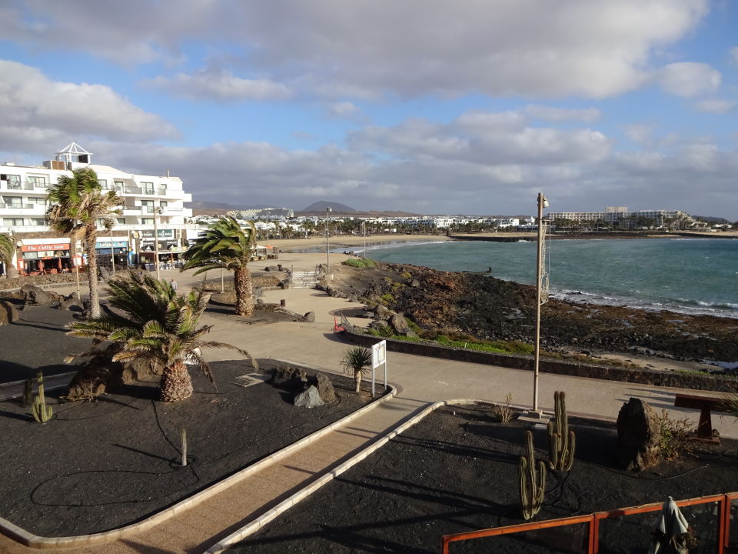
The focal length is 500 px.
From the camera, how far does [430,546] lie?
6.45 metres

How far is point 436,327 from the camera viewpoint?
94.0ft

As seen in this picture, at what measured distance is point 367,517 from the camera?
7.08 meters

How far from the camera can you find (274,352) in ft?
54.9

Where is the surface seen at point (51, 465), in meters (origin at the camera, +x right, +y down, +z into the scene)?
(-5.48, 3.26, 8.62)

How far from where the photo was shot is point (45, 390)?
12.3 metres

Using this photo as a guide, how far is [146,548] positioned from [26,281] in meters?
33.3

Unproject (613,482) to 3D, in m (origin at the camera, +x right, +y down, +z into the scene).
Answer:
(3.84, 3.24, 7.85)

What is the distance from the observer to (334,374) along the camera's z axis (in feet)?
46.2

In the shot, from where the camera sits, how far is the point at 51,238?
41906mm

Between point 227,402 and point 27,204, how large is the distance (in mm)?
40810

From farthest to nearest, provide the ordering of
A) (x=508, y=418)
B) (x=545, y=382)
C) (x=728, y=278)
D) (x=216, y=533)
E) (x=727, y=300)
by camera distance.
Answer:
(x=728, y=278) > (x=727, y=300) > (x=545, y=382) > (x=508, y=418) > (x=216, y=533)

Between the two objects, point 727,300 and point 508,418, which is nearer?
point 508,418

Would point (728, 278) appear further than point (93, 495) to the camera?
Yes

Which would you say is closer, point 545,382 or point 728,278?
point 545,382

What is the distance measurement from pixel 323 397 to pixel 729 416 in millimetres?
8780

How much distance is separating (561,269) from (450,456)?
219 feet

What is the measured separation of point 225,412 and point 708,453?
9.31 metres

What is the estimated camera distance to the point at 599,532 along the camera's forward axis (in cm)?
641

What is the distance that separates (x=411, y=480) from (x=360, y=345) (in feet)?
32.3

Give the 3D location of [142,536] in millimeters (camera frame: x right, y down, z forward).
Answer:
(-3075, 3525, 6773)

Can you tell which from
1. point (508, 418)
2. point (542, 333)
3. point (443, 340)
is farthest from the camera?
point (542, 333)

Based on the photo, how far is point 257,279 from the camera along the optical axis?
35.8 m
